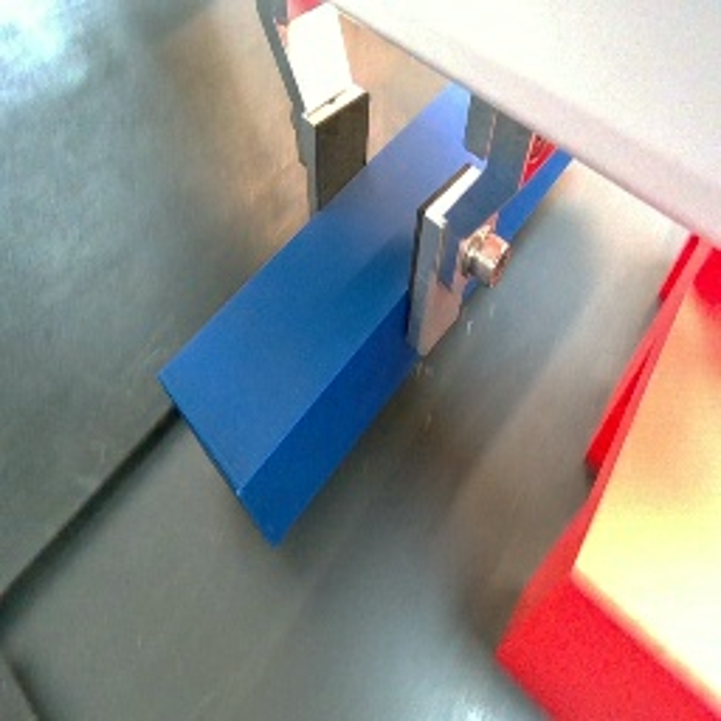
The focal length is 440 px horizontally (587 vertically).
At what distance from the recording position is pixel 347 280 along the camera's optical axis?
0.145m

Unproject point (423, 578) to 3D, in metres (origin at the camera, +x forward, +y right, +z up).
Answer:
(0.140, 0.023, -0.052)

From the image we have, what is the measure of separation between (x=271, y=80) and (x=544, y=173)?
0.125 m

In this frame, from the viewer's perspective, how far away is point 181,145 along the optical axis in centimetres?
16.9

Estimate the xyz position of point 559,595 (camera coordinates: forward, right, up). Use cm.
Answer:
(8.4, 4.0, -3.4)

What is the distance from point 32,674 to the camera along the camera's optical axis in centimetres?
13.3

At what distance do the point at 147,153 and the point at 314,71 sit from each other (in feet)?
0.223

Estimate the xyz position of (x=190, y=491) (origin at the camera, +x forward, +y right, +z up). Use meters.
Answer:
(0.158, -0.058, -0.034)

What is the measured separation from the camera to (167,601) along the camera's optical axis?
0.141 metres

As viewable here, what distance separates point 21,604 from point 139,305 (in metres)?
0.082

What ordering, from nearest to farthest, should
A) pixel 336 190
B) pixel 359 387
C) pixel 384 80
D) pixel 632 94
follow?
pixel 632 94
pixel 359 387
pixel 336 190
pixel 384 80

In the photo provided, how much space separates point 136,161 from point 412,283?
107mm

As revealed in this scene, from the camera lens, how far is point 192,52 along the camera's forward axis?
0.172 metres

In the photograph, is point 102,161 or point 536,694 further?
point 102,161

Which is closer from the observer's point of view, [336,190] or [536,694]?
[536,694]

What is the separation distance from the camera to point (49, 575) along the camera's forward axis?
0.479ft

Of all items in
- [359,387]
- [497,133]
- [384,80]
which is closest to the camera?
[497,133]

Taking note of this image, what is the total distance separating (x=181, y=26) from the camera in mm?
171

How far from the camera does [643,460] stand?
0.084 meters

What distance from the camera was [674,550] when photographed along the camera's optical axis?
0.251 ft

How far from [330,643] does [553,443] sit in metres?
0.094

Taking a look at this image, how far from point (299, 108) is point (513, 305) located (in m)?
0.106
